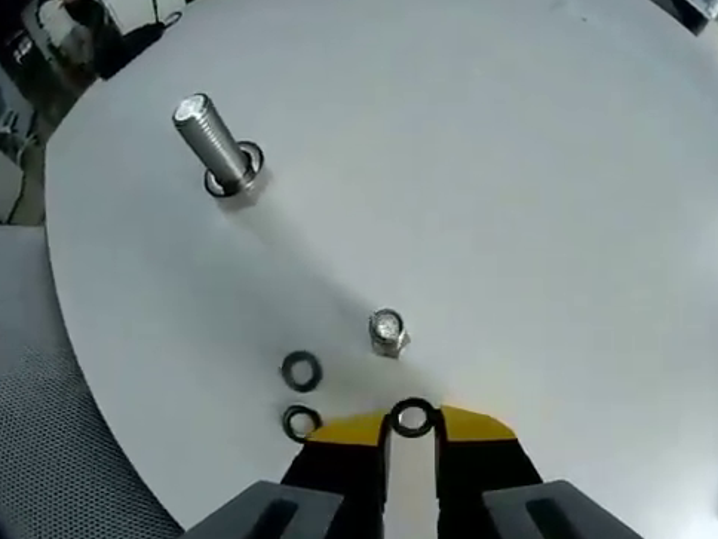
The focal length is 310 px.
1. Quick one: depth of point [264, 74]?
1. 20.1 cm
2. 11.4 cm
1
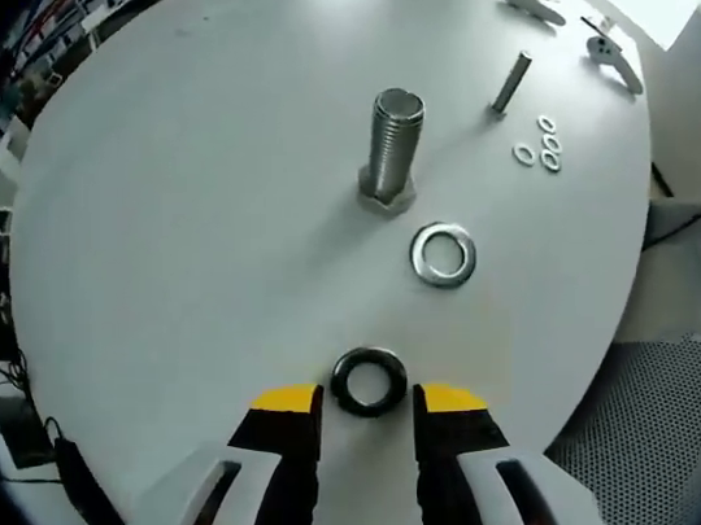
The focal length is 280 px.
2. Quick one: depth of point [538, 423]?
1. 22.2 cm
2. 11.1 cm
2
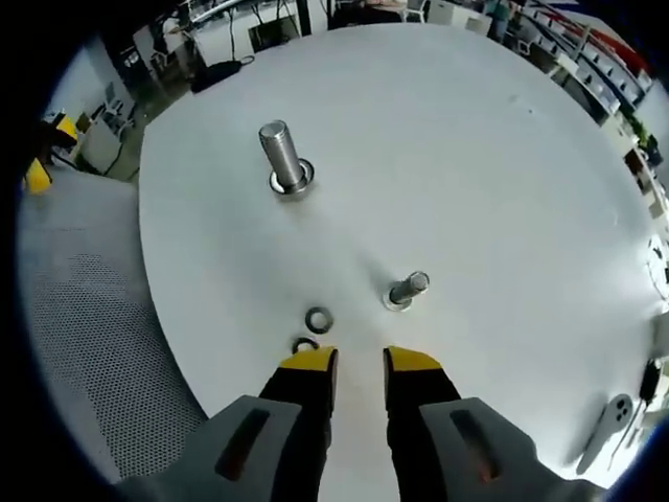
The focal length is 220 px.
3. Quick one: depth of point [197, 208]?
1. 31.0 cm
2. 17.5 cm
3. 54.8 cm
2
